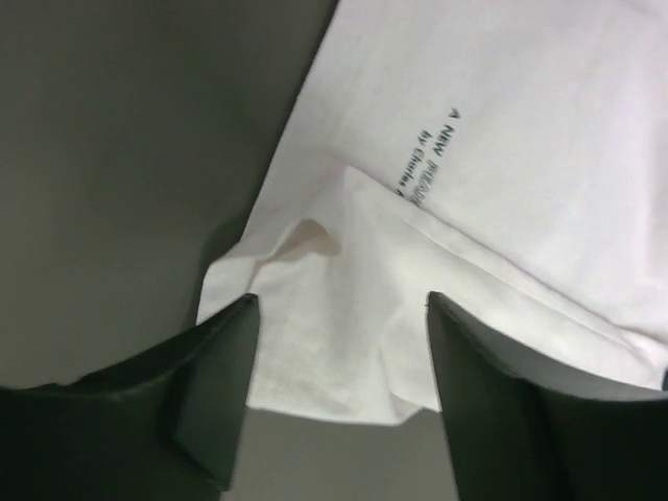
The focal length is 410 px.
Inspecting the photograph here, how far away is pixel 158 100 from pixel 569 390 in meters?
0.16

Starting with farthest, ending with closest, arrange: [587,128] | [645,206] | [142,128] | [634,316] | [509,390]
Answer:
[634,316] > [645,206] > [587,128] > [142,128] > [509,390]

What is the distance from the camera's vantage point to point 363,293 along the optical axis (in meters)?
0.22

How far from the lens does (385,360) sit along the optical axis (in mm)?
241

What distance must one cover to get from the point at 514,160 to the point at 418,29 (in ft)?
0.30

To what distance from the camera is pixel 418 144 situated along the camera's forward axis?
0.660ft

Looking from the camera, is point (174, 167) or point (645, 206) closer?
point (174, 167)

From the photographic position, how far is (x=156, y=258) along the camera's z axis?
174 mm

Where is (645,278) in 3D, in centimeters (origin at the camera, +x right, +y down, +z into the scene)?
(23.7, 2.1, 31.2)

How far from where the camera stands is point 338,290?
0.21 metres

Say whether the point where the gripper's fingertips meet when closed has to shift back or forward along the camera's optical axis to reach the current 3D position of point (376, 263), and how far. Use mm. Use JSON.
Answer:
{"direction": "forward", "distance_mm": 67}

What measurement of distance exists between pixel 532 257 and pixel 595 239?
0.06 meters

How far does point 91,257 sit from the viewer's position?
165 millimetres

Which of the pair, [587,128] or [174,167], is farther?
[587,128]

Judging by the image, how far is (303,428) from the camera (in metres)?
0.24

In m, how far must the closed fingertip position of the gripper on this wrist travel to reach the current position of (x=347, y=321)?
0.07

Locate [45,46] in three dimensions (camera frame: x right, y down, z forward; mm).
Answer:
(-100, -70, 138)

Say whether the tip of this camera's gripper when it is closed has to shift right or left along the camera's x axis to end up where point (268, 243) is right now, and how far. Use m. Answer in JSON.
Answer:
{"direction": "left", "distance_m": 0.034}

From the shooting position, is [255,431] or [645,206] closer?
[255,431]

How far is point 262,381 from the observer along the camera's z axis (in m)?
0.21

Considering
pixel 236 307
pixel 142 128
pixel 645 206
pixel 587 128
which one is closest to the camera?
pixel 236 307

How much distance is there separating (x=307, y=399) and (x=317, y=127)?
0.468ft

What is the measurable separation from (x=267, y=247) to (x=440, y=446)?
20.3 cm

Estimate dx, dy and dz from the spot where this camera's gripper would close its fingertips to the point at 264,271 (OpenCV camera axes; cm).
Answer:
(-3.7, -0.9, 4.5)

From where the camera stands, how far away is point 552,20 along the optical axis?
0.671ft

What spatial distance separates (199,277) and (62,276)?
2.10 inches

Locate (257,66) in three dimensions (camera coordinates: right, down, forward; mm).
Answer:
(-33, -75, 163)
